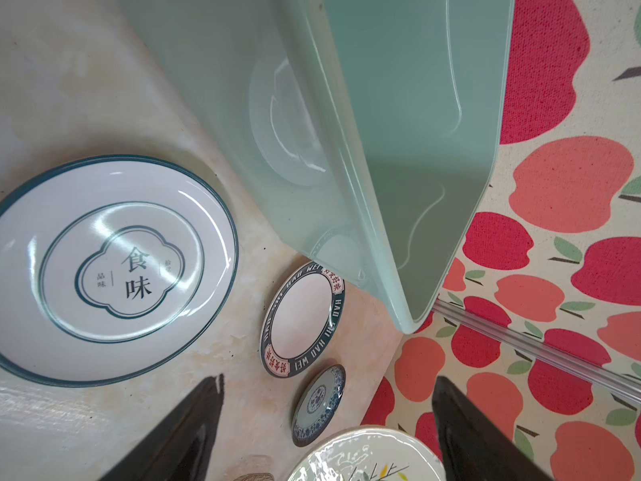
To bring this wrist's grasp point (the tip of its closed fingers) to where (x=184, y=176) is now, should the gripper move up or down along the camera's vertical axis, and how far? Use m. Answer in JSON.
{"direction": "up", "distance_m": 0.100}

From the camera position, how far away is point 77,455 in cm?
24.4

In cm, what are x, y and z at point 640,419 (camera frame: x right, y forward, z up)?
(73.6, 60.6, -38.4)

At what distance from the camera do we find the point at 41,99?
17.5 centimetres

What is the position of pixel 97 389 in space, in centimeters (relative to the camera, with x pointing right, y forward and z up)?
(-19.6, 24.3, -12.2)

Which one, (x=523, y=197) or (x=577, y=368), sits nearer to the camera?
(x=523, y=197)

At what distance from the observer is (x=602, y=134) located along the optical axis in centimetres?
32.6

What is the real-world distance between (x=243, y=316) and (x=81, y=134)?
0.231m

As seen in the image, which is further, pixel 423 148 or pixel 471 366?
pixel 471 366

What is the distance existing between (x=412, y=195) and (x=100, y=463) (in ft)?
1.403

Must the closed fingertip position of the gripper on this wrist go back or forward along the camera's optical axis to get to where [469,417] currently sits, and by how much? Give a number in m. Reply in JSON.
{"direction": "back", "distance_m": 0.024}

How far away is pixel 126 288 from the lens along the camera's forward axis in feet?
0.767

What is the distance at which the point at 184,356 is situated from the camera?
29.7 cm

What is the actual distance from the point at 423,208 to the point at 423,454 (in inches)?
10.16

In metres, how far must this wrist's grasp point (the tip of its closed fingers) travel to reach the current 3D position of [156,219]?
0.212

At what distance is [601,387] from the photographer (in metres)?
0.660

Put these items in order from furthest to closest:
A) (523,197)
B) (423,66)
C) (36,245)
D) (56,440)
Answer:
1. (523,197)
2. (423,66)
3. (56,440)
4. (36,245)

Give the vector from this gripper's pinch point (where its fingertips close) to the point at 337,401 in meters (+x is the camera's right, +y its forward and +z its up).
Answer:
(0.034, 0.475, -0.269)

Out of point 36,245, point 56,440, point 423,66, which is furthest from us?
point 423,66

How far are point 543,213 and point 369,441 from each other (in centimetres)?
44.7

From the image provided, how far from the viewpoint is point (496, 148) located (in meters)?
0.316

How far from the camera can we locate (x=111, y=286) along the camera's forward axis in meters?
0.225

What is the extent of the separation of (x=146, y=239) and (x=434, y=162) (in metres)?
0.353

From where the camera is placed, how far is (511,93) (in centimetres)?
34.9

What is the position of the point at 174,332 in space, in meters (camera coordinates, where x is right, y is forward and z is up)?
(-0.145, 0.272, -0.085)

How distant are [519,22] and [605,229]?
33.6cm

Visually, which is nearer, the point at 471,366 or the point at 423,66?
the point at 423,66
